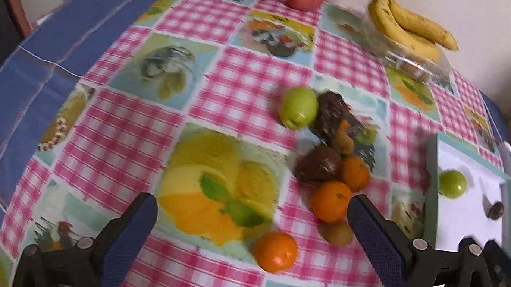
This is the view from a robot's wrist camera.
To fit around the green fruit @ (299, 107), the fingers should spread 4.0 centimetres.
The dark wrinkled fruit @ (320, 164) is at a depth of 20.1 centimetres.
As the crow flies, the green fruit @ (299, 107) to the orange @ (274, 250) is 13.5 centimetres.
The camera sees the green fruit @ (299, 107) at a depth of 22.3 centimetres.
